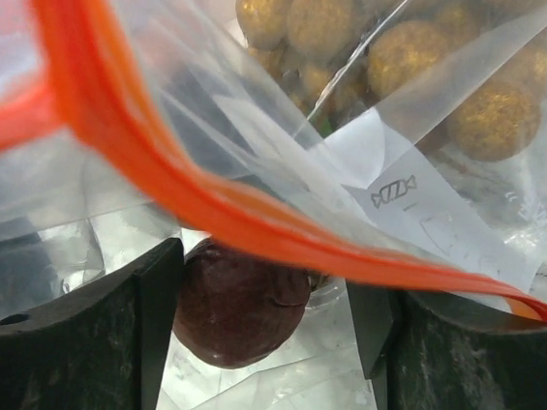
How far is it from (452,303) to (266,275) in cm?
6.6

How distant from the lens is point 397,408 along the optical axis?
3.45 inches

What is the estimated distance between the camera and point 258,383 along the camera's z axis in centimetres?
20.8

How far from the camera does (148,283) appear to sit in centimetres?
10.7

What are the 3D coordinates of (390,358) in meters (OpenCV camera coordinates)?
(0.029, 0.038, 0.093)

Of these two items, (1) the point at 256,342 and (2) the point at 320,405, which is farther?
(2) the point at 320,405

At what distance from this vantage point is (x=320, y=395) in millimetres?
185

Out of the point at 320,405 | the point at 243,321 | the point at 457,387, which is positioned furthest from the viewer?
the point at 320,405

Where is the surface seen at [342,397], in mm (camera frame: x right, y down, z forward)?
(32, 90, 178)

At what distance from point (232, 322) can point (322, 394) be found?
0.085m

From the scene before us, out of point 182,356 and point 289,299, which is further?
point 182,356

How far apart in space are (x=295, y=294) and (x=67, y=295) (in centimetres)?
7.4

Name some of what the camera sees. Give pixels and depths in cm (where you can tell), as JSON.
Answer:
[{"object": "dark maroon fruit", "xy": [240, 302], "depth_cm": 12.9}, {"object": "zip strip", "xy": [163, 177]}]

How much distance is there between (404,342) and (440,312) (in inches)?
0.55

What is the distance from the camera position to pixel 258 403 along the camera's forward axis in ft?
0.681

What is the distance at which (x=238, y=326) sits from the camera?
12.9 centimetres

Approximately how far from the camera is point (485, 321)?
6.7 cm

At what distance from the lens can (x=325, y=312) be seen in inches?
7.39
